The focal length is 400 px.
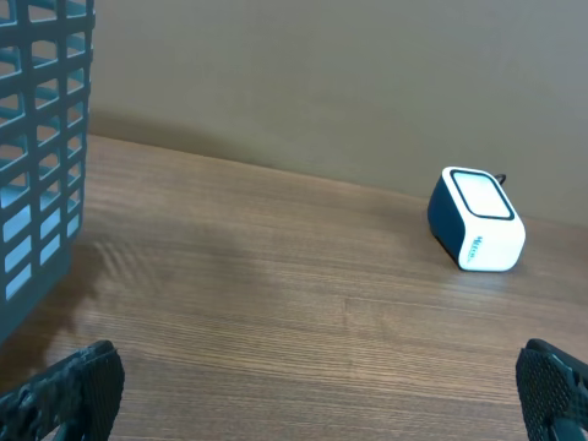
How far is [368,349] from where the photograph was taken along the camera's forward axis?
13.13 inches

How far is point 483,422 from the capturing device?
11.41 inches

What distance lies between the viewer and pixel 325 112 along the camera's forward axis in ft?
1.905

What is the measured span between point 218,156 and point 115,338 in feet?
1.223

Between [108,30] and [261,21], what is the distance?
20.2 cm

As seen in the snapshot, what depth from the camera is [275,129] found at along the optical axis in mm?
598

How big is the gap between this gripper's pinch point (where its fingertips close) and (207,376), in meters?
0.217

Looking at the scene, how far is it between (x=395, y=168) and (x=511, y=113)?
18.9cm

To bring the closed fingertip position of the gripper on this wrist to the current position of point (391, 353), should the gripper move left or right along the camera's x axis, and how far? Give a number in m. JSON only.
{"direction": "right", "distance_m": 0.078}

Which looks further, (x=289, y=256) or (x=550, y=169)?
(x=550, y=169)

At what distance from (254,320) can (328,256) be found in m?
0.134

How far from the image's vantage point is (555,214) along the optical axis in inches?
25.80

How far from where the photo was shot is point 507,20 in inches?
19.88

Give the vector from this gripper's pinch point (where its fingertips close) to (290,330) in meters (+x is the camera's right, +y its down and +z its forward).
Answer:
(-0.008, 0.059, 0.243)

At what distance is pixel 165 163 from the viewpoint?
0.568 meters

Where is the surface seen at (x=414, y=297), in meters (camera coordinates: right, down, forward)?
(0.127, 0.080, 0.409)

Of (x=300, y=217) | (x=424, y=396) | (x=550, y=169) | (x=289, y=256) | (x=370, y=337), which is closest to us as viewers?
(x=424, y=396)

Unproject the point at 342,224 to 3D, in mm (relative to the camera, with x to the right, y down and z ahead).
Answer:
(63, 6, 510)

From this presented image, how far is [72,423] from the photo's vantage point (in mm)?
84

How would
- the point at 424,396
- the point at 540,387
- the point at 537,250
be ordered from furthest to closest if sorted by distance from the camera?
the point at 537,250 > the point at 424,396 > the point at 540,387

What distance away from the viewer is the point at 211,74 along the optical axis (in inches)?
22.08

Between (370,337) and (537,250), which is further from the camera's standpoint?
(537,250)

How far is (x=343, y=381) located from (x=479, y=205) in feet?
0.954

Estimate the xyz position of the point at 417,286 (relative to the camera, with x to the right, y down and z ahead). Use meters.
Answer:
(0.134, 0.072, 0.425)

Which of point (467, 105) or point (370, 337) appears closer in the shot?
point (370, 337)

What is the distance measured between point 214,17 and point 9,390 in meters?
0.461

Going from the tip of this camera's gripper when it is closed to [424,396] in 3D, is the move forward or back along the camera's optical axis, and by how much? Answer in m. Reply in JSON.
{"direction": "forward", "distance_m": 0.207}
